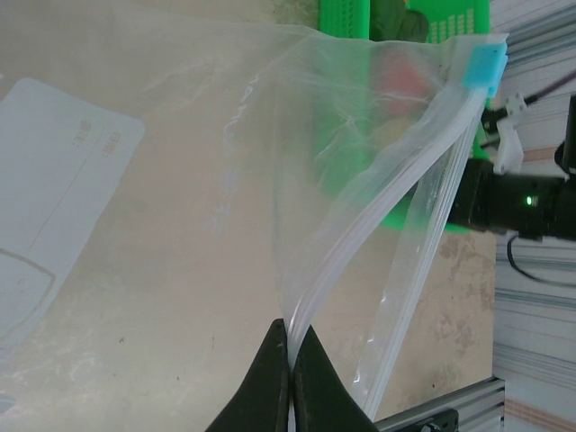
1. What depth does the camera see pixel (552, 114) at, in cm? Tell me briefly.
About 71.7 centimetres.
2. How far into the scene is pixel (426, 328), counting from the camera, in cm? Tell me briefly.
54.7 centimetres.
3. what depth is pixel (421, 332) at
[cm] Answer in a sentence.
I'd say 54.0 centimetres.
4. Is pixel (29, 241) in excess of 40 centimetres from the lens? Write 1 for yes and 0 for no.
0
